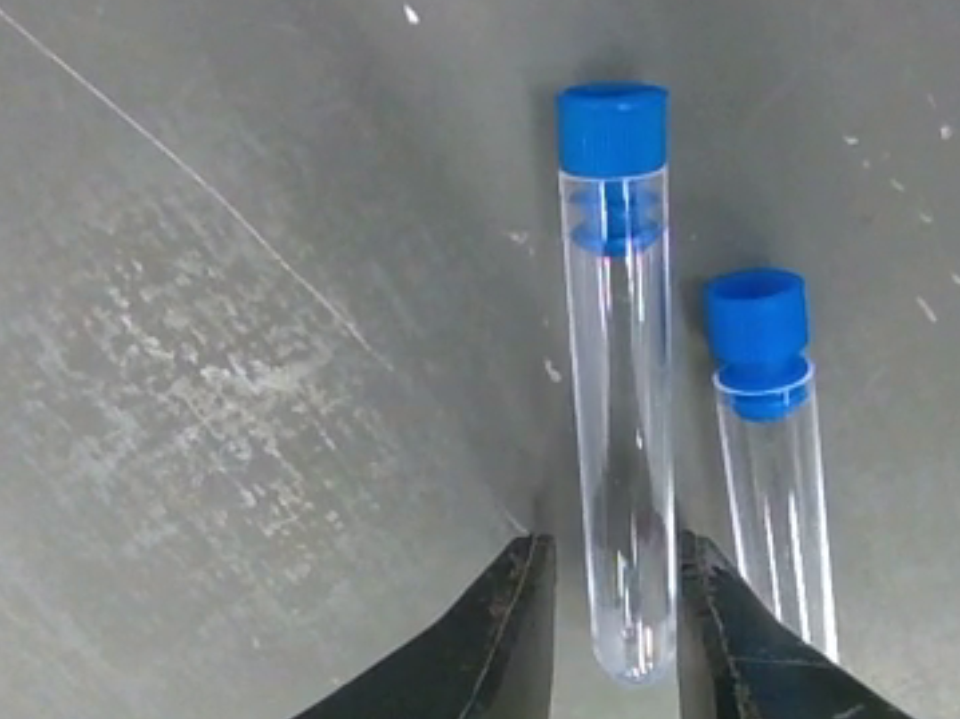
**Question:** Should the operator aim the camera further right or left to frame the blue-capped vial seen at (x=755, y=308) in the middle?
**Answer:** right

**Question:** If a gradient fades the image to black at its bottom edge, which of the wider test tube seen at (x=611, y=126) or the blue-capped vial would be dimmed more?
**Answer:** the blue-capped vial

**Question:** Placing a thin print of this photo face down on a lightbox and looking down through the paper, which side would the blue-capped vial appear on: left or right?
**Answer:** left

